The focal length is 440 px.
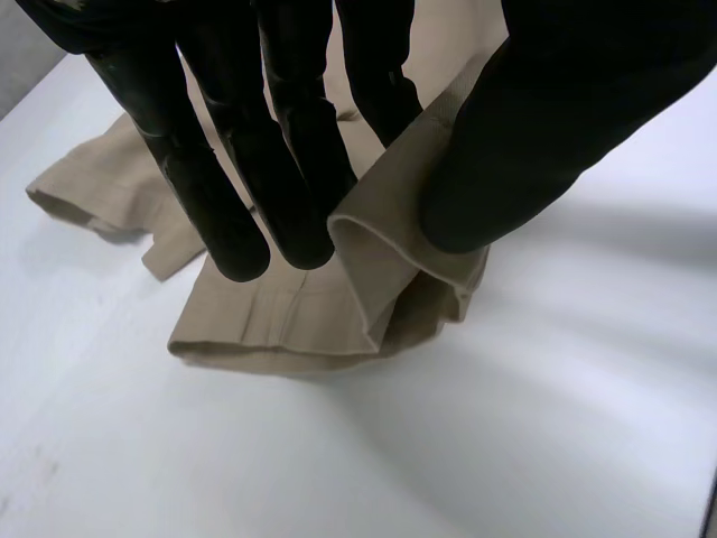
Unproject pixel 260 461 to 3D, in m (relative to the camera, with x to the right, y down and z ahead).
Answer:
(-0.054, 0.103, 0.239)

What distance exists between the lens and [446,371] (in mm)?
233

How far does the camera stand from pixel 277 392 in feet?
0.839

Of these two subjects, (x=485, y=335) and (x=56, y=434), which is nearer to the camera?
(x=485, y=335)

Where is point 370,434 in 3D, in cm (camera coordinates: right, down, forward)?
(0.6, 8.4, 22.8)

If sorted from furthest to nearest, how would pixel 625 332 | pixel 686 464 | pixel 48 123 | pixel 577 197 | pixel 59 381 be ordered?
pixel 48 123, pixel 59 381, pixel 577 197, pixel 625 332, pixel 686 464

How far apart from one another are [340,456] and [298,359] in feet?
0.201

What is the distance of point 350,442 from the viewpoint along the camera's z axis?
0.228 metres

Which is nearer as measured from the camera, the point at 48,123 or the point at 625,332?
the point at 625,332

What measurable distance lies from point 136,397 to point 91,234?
0.189 metres

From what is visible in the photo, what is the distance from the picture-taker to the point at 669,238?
0.732 ft

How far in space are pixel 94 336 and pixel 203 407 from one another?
0.420 feet

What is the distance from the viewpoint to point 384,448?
222 millimetres

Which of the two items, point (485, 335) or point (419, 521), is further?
point (485, 335)

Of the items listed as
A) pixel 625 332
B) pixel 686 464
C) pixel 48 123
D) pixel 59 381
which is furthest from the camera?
pixel 48 123

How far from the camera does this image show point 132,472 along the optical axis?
0.262 meters

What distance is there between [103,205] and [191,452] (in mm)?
234

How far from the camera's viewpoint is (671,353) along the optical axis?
0.200 m

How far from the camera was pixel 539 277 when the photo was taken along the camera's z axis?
0.242m

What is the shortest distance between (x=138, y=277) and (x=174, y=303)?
0.172 feet

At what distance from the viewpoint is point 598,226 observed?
24.1cm

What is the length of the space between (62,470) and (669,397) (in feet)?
1.137

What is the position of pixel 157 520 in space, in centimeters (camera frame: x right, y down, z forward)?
(-11.2, 13.7, 24.1)
